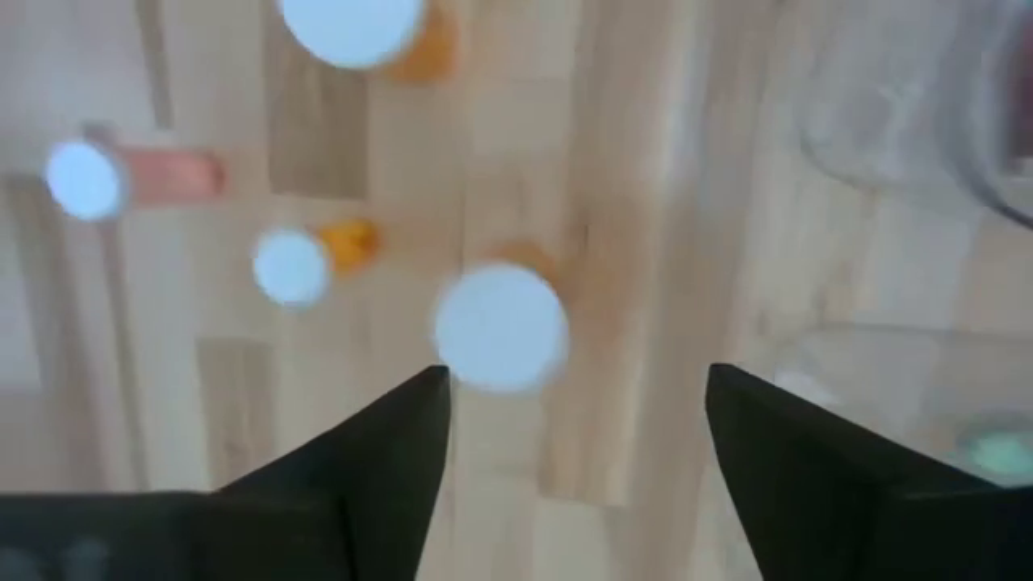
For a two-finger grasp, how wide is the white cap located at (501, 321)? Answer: Around 4.5 cm across.
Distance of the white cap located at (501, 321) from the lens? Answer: I'd say 17.8 cm.
